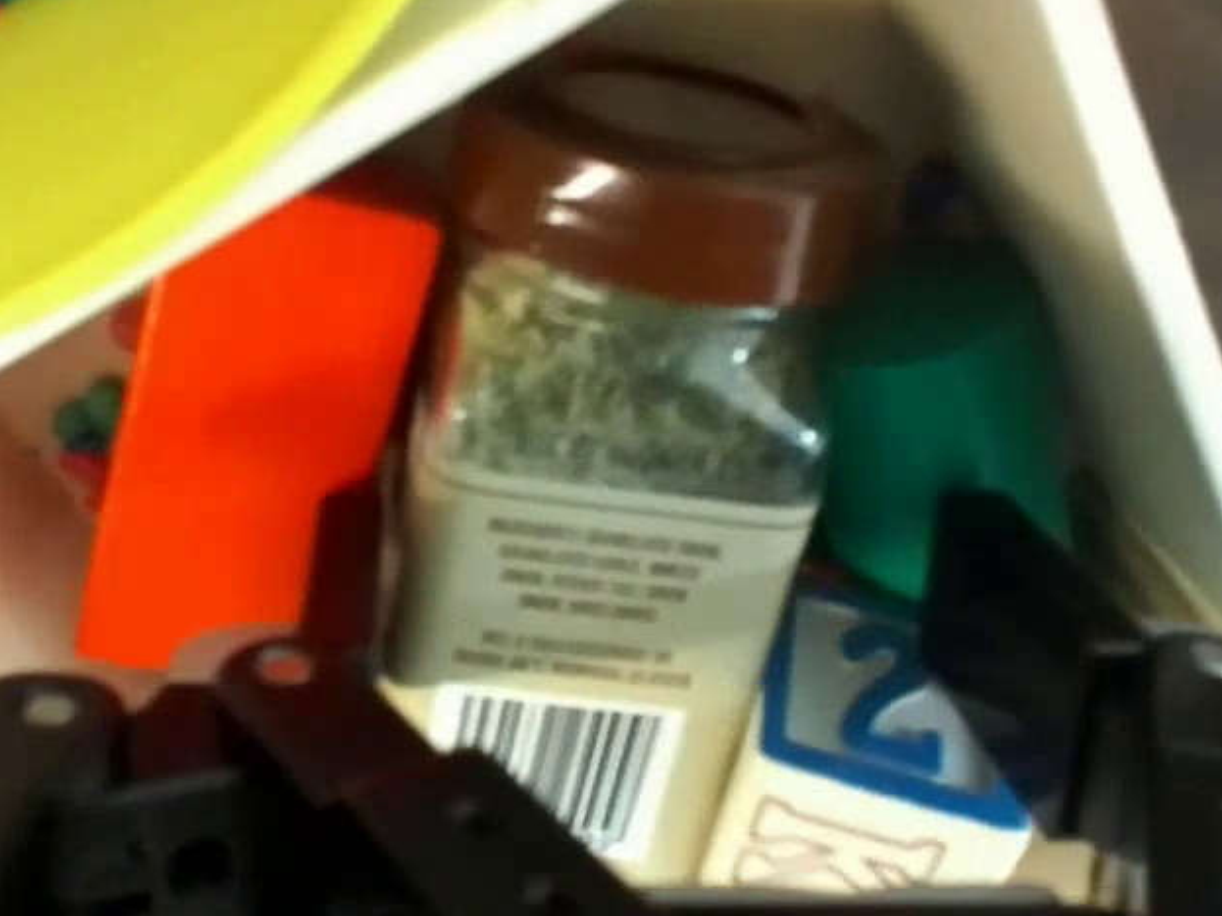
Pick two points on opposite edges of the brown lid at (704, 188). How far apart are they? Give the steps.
Actual size ≈ 4.1 cm
Edge pixels: (462, 125), (864, 230)
Size in pixels = √((864 - 462)² + (230 - 125)²) = 415 px
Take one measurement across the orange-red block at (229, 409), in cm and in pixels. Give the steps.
Actual size ≈ 2.9 cm
Edge pixels: (132, 362), (370, 479)
Size in pixels = √((370 - 132)² + (479 - 362)²) = 265 px
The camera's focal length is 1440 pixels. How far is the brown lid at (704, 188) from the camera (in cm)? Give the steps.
Depth = focal length · actual size / size in pixels = 1440 · 4.1 / 415 = 14.2 cm
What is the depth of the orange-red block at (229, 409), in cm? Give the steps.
Depth = focal length · actual size / size in pixels = 1440 · 2.9 / 265 = 15.8 cm
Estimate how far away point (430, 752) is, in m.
0.104
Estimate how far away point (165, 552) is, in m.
0.167
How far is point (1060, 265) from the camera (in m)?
0.147
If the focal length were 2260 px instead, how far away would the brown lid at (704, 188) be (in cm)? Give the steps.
Depth = focal length · actual size / size in pixels = 2260 · 4.1 / 415 = 22.3 cm
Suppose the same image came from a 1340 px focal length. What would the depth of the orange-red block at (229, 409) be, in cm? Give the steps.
Depth = focal length · actual size / size in pixels = 1340 · 2.9 / 265 = 14.7 cm
